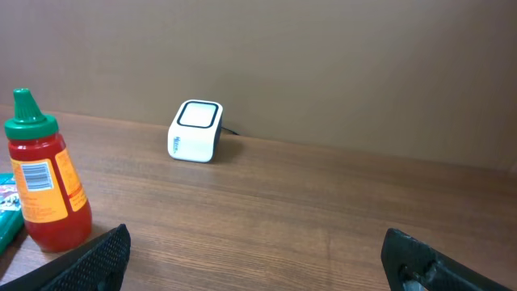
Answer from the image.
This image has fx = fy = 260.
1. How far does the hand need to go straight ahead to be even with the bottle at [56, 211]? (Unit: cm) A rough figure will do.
around 15 cm
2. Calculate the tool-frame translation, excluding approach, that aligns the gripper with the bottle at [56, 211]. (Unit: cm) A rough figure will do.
left: 21 cm and down: 11 cm
